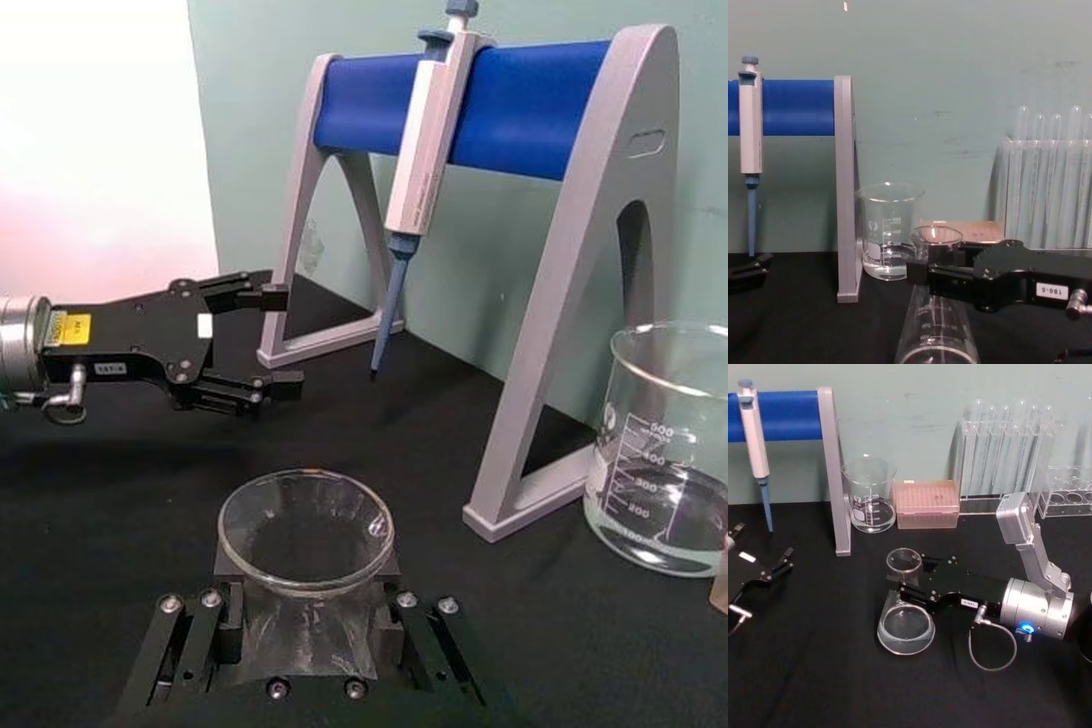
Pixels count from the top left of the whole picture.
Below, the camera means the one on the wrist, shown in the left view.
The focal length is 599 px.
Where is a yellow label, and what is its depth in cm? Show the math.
Location: (73, 326)
Opposite edges: (51, 329), (89, 332)
Size in the image = sqrt((89 - 51)^2 + (332 - 329)^2) = 38 px
Actual size ≈ 2.2 cm
Distance from the camera = focal length * actual size / size in the image = 599 * 2.2 / 38 = 34.7 cm
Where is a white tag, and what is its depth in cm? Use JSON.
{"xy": [202, 323], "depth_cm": 35.4}
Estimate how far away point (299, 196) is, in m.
0.525
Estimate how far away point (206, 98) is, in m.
0.945
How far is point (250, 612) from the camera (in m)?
0.142
